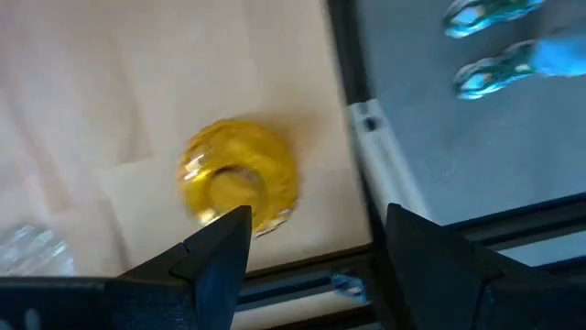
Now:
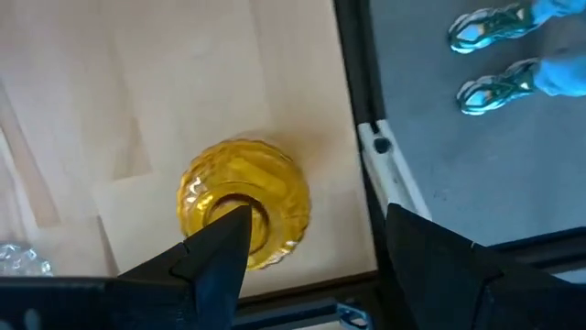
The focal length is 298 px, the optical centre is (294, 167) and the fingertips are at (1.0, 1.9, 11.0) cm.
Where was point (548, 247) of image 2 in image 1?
[547, 212]
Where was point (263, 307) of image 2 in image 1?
[261, 280]
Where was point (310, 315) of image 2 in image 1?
[307, 287]
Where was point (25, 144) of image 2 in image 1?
[35, 134]
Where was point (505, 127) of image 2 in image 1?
[505, 110]
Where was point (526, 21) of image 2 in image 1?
[523, 2]
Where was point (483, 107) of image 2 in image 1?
[482, 90]
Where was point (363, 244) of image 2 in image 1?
[357, 219]
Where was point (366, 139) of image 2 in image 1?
[355, 119]
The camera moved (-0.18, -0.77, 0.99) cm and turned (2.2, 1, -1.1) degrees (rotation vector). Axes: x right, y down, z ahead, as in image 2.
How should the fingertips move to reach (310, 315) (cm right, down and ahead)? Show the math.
Same point in image 1: (307, 287)
Lens distortion: small, but the point shifts too little to triangulate reliably
Estimated depth ≈ 20.5 cm
Right of the camera = (x - centre x) * depth / focal length = (310 - 294) * 20.5 / 298 = 1.1 cm
Down from the camera = (y - centre y) * depth / focal length = (315 - 167) * 20.5 / 298 = 10.2 cm
From the fingertips = (right, down, depth) - fingertips = (1.1, 10.2, 20.5) - (1.0, 1.9, 11.0) = (0.1, 8.3, 9.5) cm
Between the fingers? no
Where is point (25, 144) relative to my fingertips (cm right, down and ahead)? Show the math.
Same point in image 1: (35, 134)
Lens distortion: small
Without the rotation = (35, 134) rotated by (-2.2, -1, 1.1) degrees = (27, 140)
Disparity in y = 140 - 144 = -4 px, too small to triangulate
Estimated depth ≈ 19.3 cm
Right of the camera ≈ -17.7 cm
Down from the camera ≈ -1.5 cm
From the fingertips = (right, down, depth) - fingertips = (-17.7, -1.5, 19.3) - (1.0, 1.9, 11.0) = (-18.7, -3.4, 8.3) cm
Between the fingers? no
